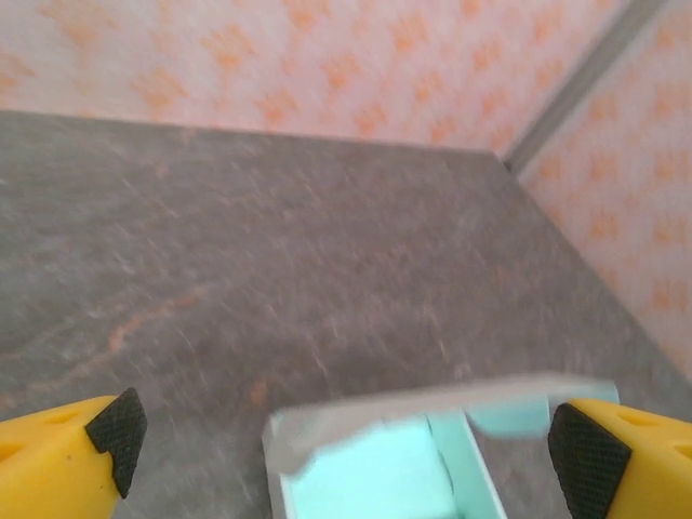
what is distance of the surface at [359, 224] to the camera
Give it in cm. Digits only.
51.1
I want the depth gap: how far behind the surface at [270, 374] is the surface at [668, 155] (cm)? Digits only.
25.7
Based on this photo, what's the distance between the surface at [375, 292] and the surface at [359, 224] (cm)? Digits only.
10.0
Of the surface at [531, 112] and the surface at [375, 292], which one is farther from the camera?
surface at [531, 112]
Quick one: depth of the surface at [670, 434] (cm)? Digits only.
7.2
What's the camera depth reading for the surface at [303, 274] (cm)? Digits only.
42.8
